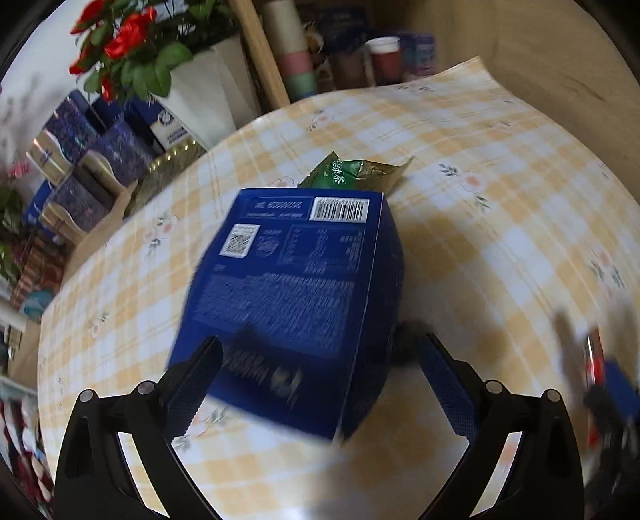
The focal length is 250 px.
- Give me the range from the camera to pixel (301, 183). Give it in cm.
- 22.7 centimeters
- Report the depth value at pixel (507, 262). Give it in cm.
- 15.1 centimeters
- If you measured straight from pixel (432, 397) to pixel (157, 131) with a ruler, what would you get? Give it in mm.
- 717 millimeters
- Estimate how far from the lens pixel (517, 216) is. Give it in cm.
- 16.7 centimeters
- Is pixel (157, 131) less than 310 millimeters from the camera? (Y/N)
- N
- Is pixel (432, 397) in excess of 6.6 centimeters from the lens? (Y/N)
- Y
